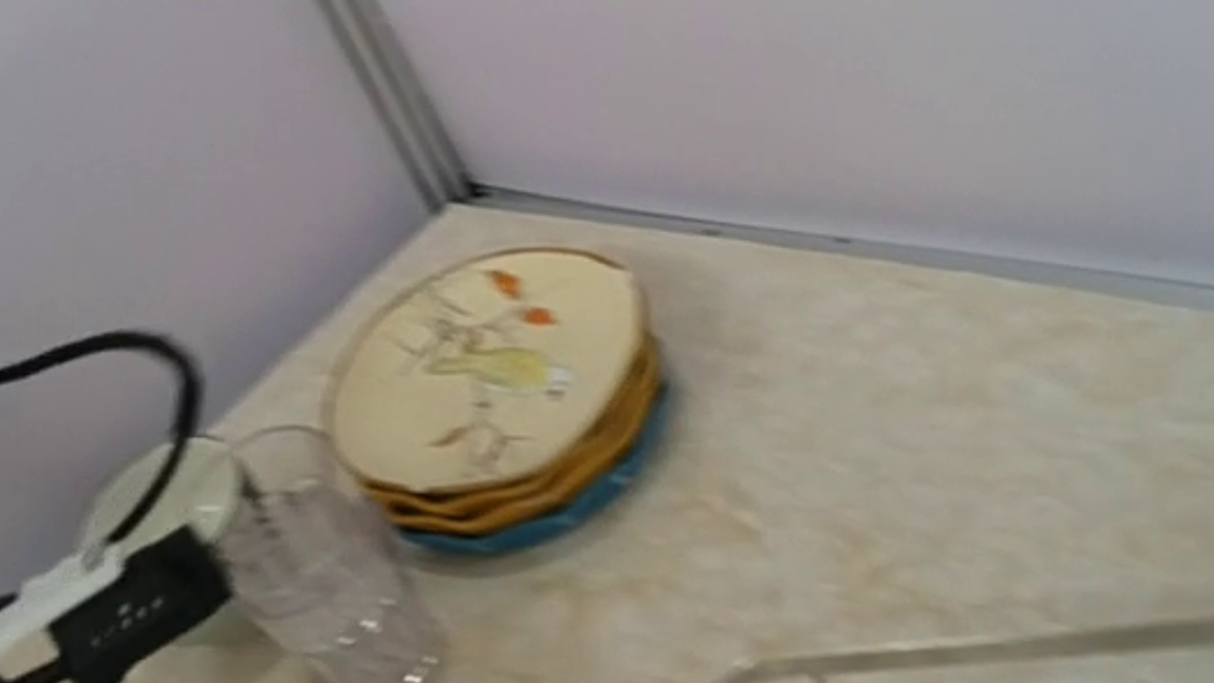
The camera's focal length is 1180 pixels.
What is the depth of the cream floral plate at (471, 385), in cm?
68.2
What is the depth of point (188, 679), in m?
0.68
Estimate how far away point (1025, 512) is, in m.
0.53
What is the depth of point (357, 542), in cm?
59.3
